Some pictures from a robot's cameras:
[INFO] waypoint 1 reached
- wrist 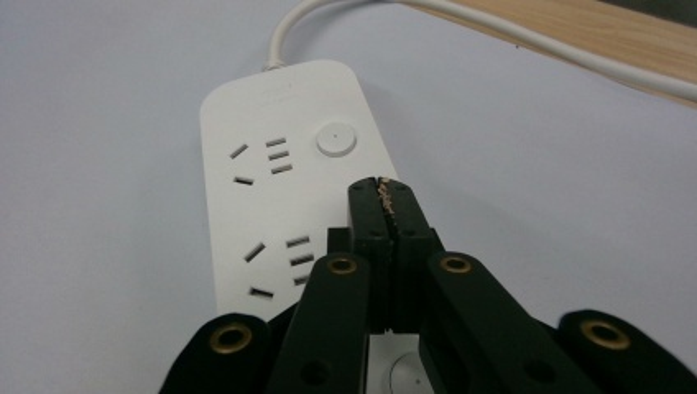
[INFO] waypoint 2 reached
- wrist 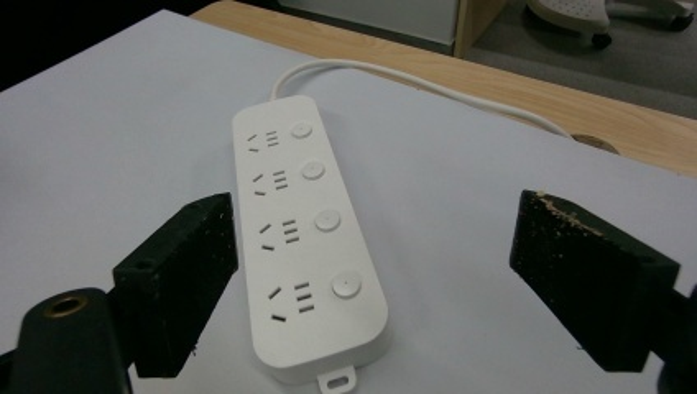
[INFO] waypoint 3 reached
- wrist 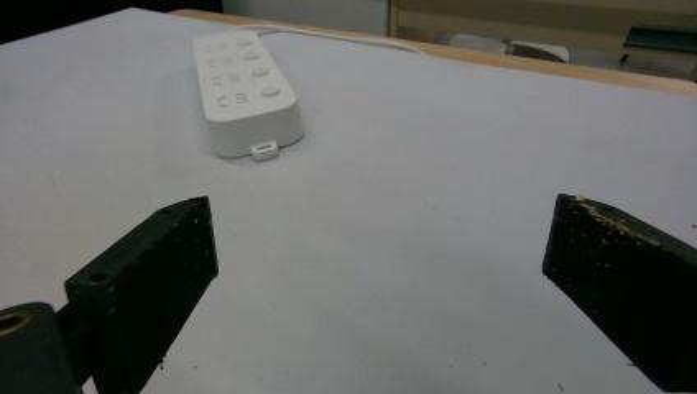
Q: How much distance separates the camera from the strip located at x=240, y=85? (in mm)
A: approximately 284 mm
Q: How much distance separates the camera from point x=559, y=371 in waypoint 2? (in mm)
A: approximately 173 mm
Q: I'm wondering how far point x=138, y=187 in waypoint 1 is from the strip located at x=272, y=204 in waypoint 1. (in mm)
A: approximately 85 mm
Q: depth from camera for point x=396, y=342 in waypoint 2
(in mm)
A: approximately 189 mm
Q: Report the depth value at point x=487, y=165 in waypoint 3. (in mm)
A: approximately 246 mm
